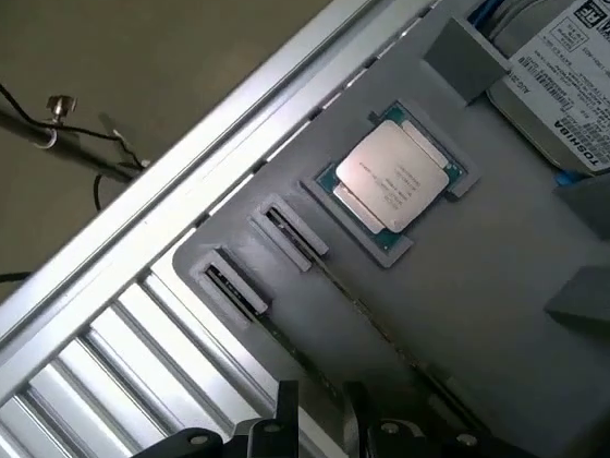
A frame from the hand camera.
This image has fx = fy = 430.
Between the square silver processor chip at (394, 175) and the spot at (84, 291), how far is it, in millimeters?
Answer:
161 millimeters
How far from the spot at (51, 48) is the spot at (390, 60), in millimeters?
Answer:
1187 millimeters
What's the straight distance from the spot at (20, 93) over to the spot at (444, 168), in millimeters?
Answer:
1230 millimeters
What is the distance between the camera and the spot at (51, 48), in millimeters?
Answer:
1089 millimeters
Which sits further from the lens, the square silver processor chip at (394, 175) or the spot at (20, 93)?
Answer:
The spot at (20, 93)
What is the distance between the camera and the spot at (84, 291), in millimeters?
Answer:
209 millimeters
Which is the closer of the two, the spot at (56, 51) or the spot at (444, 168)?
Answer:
The spot at (444, 168)
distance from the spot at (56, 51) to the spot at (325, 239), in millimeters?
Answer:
1196 millimeters
